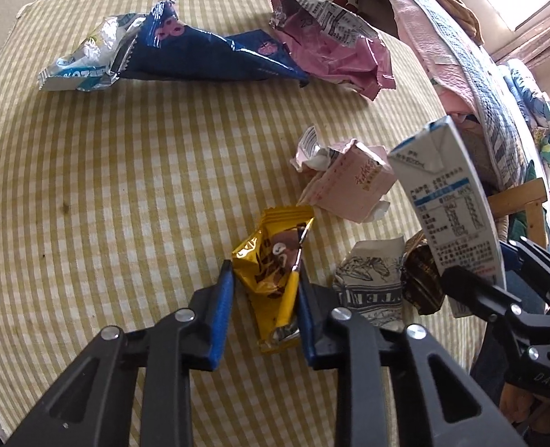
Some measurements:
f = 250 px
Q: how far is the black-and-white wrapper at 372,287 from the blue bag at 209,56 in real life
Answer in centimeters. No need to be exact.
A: About 15 centimeters.
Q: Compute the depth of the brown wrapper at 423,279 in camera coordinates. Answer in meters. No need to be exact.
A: 0.15 meters or so.
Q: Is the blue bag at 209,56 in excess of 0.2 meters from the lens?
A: no
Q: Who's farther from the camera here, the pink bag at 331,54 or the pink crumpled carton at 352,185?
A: The pink bag is further.
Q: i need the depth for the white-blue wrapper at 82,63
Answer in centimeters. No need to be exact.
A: It's about 8 centimeters away.
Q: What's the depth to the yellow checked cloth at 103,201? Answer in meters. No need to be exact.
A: Maybe 0.11 meters.
